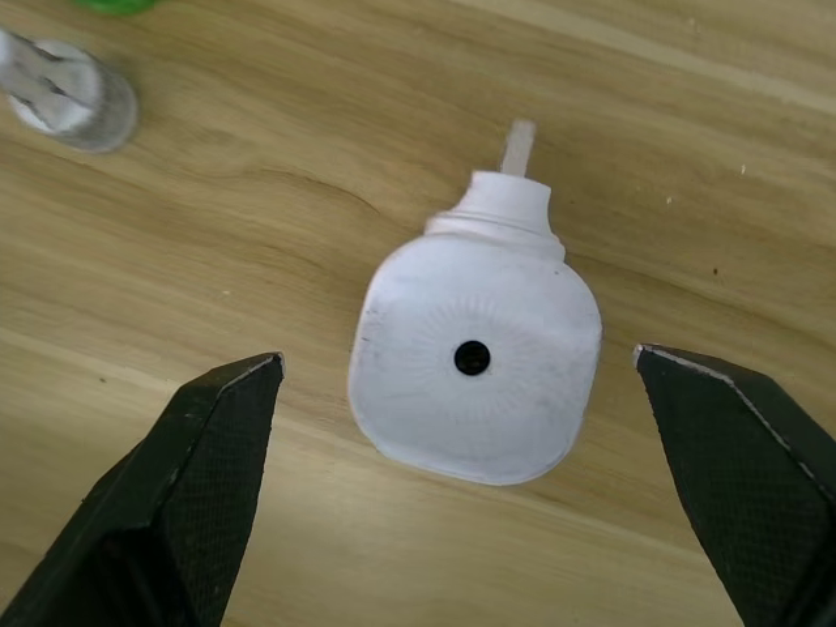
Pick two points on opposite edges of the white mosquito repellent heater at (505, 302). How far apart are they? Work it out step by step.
Real span ≈ 4.7 cm
Endpoints: (376, 272), (600, 325)
Span in pixels = √((600 − 376)² + (325 − 272)²) = 230 px
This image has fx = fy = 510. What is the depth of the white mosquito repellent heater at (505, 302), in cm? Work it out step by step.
Depth = focal length × real span / span in pixels = 510 × 4.7 / 230 = 10.4 cm
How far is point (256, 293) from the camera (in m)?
0.154
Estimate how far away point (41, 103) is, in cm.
13.0
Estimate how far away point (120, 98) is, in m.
0.142
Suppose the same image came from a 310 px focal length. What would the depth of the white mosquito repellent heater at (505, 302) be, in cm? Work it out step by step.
Depth = focal length × real span / span in pixels = 310 × 4.7 / 230 = 6.3 cm
